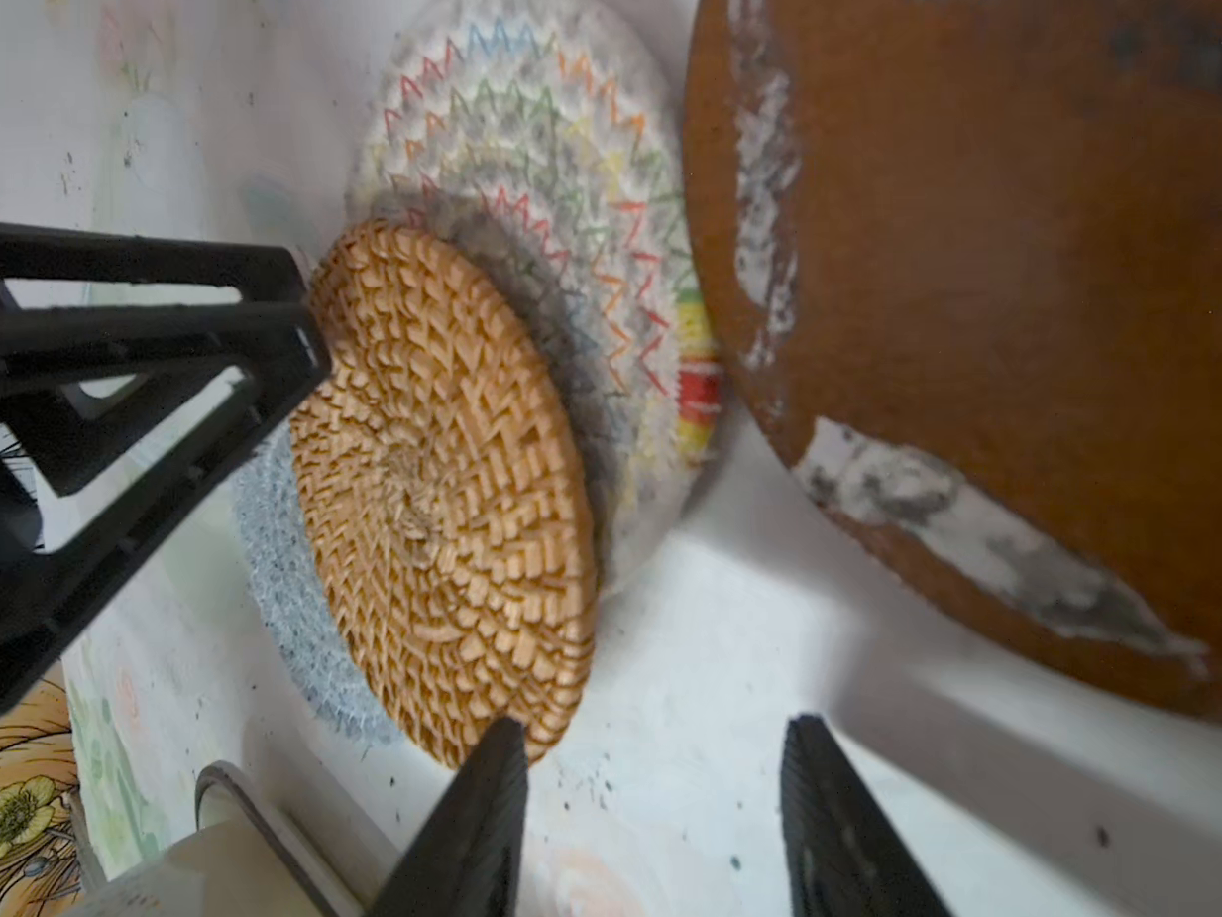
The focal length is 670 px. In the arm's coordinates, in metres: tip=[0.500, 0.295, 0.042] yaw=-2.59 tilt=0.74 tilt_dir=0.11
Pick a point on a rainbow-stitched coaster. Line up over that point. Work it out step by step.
Rainbow-stitched coaster: pixel (522, 137)
Where the gripper would land: (729, 677)
Error right in the image ~ -0.039 m
Error up in the image ~ 0.082 m
Image right, in the arm's axes = (cos(yaw), sin(yaw)) = (cos(-2.59), sin(-2.59)) = (-0.852, -0.524)
Image up, in the arm's axes = (-sin(yaw), cos(yaw)) = (0.524, -0.852)
Move = error right * image right + error up * image up = -0.039 * (-0.852, -0.524) + 0.082 * (0.524, -0.852) = (0.076, -0.049) m
Target = tip + move = (0.500, 0.295) + (0.076, -0.049) = (0.576, 0.246) m
Length of the move = sqrt(0.076**2 + (-0.049)**2) = 0.090 m
Lined up before moving (within 0.02 m)? 0.090 >= 0.02, so no
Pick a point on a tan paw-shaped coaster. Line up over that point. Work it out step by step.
Tan paw-shaped coaster: pixel (436, 459)
Where the gripper would land: (729, 677)
Error right in the image ~ -0.056 m
Error up in the image ~ 0.027 m
Image right, in the arm's axes = (cos(yaw), sin(yaw)) = (cos(-2.59), sin(-2.59)) = (-0.852, -0.524)
Image up, in the arm's axes = (-sin(yaw), cos(yaw)) = (0.524, -0.852)
Move = error right * image right + error up * image up = -0.056 * (-0.852, -0.524) + 0.027 * (0.524, -0.852) = (0.062, 0.006) m
Target = tip + move = (0.500, 0.295) + (0.062, 0.006) = (0.562, 0.301) m
Length of the move = sqrt(0.062**2 + 0.006**2) = 0.062 m
Lined up before moving (within 0.02 m)? 0.062 >= 0.02, so no
